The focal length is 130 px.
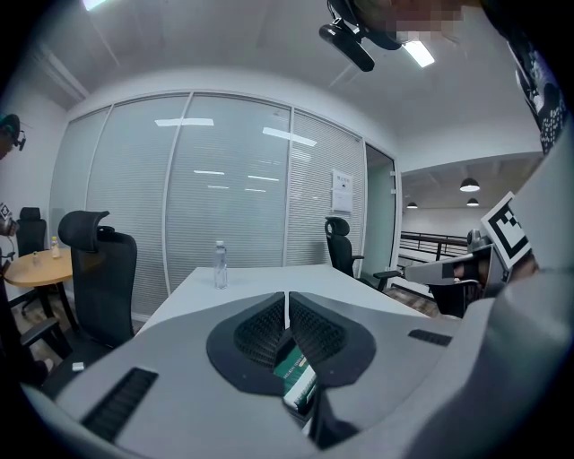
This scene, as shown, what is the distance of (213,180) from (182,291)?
2.960 ft

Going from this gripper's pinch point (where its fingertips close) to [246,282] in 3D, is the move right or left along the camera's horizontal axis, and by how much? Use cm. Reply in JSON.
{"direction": "left", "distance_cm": 22.3}

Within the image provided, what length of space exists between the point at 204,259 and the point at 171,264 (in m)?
0.309

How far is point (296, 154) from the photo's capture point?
127.7 cm

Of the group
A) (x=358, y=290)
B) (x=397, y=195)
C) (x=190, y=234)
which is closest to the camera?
(x=358, y=290)

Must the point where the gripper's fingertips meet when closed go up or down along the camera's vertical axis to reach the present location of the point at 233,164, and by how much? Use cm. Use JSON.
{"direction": "up", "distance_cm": 62.1}

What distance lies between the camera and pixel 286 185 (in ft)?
4.135

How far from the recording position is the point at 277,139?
1.203 m

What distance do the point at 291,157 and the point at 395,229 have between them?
210.1 centimetres

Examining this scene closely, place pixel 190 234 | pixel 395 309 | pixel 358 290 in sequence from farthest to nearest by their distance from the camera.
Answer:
pixel 190 234 > pixel 358 290 > pixel 395 309

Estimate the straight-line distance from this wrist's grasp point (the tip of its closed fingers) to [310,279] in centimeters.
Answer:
73.4

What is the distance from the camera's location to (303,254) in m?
1.364

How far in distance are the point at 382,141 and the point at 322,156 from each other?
1.459m

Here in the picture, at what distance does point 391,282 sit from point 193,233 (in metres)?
3.015

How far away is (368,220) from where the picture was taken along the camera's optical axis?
2137 mm

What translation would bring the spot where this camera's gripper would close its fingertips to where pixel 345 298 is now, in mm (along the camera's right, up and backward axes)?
(268, -274, -444)

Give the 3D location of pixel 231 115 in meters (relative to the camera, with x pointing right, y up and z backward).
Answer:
(-0.526, 1.105, -1.036)

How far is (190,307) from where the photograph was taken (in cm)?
40.6

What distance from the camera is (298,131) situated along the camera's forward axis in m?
1.270

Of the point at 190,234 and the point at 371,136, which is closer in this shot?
the point at 190,234

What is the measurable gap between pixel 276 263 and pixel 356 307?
87.8 centimetres

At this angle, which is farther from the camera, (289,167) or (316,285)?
(289,167)

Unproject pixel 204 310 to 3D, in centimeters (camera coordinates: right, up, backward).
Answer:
(-29.9, -30.1, -40.5)

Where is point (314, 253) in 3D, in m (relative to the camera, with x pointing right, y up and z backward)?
(0.301, -0.265, -1.407)

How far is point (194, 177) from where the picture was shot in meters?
0.985

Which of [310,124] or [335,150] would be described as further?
[335,150]

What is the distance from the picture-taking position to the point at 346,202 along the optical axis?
1.512m
